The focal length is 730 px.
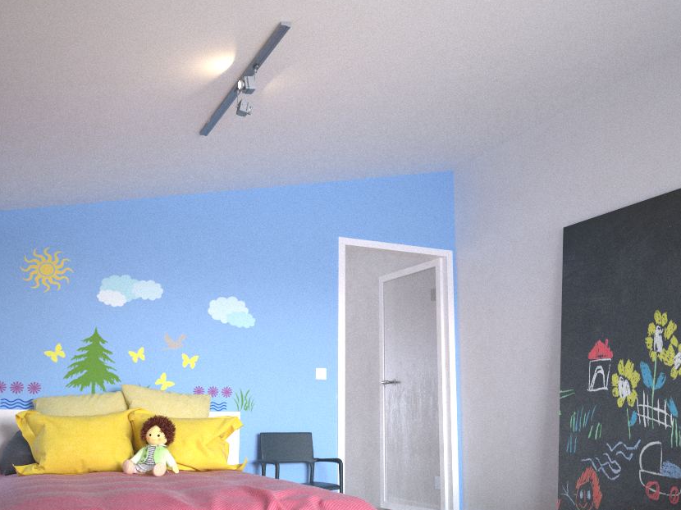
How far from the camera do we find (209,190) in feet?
16.8

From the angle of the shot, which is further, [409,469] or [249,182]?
[409,469]

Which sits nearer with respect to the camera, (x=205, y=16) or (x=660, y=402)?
(x=205, y=16)

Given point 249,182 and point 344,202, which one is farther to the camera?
point 344,202

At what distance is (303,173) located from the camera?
5188 millimetres

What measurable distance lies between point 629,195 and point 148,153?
283 centimetres

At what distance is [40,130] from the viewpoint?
339 cm

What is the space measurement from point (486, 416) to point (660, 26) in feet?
9.64

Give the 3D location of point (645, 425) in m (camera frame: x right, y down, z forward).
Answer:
(1.64, 0.92, 3.89)

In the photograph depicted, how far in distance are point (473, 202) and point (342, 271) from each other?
1233 millimetres

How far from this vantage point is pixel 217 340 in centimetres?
497

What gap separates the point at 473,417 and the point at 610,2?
10.7ft

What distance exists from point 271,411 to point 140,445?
1189 millimetres

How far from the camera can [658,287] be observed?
4.00 m

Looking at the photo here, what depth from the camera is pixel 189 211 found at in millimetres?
5075

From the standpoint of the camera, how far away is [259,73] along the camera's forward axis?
10.7ft

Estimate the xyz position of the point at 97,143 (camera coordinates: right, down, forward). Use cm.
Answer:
(-124, -57, 372)

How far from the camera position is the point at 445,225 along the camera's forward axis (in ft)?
19.7

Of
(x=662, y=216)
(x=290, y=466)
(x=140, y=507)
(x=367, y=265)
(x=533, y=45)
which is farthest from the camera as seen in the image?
(x=367, y=265)

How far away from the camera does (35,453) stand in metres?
3.86

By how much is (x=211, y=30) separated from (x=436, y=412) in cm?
390

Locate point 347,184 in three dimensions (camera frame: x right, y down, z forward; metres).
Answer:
(0.05, -0.54, 5.67)

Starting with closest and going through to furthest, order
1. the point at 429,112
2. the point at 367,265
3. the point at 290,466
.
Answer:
1. the point at 429,112
2. the point at 290,466
3. the point at 367,265
